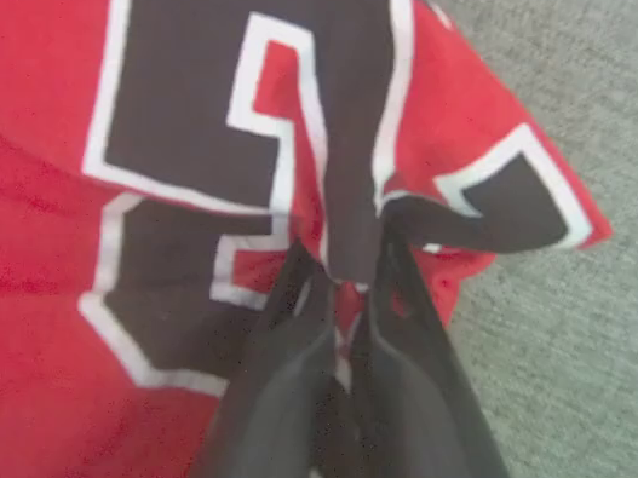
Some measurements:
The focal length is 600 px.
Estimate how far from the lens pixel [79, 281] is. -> 0.092 m
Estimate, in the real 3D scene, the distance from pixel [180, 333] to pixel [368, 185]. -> 0.036 m
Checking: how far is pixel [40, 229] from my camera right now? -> 0.090 m
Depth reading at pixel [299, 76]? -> 0.078 m
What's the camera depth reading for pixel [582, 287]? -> 0.097 m
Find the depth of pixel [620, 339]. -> 0.098 m
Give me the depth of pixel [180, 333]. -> 0.091 m
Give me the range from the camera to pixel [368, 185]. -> 0.080 m
